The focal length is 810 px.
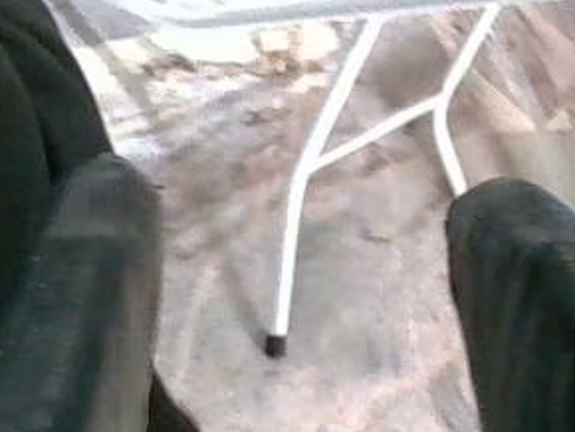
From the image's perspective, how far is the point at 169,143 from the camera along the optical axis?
41.45 inches

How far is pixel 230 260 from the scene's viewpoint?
1.051 m

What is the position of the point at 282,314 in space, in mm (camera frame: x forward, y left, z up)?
(1019, 7, -123)

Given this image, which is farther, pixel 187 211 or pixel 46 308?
pixel 187 211

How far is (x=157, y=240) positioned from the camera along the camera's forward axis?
3.47 inches

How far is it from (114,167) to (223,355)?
3.027 feet

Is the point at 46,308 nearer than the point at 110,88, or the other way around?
the point at 46,308

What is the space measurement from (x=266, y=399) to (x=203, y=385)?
0.303ft

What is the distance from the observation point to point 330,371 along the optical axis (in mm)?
1088

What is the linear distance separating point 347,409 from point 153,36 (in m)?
0.569

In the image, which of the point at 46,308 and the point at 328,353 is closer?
the point at 46,308

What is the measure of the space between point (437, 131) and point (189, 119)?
39.8cm

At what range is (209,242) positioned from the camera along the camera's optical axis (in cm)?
104.1

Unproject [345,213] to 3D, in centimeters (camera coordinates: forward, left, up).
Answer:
(120.5, -8.5, 0.5)

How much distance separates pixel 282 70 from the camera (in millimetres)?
1222

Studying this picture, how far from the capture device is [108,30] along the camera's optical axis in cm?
105.3

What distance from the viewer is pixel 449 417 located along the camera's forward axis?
1.188m

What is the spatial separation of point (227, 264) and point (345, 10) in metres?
0.380

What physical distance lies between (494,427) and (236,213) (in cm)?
100.4

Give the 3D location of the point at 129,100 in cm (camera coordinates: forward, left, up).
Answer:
(103.9, 20.7, 15.2)

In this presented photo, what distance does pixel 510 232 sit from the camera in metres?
0.081
